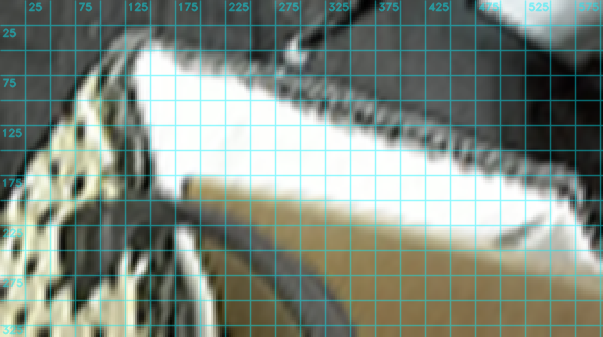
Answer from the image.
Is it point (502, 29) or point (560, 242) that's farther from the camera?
point (502, 29)
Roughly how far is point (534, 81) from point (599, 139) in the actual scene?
about 0.42 m
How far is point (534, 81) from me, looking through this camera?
about 2.14 m
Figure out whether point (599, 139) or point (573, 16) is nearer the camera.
point (573, 16)
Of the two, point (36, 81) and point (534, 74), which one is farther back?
point (534, 74)
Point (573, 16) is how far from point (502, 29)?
about 0.20 m
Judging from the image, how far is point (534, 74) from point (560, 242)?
about 1.85 m
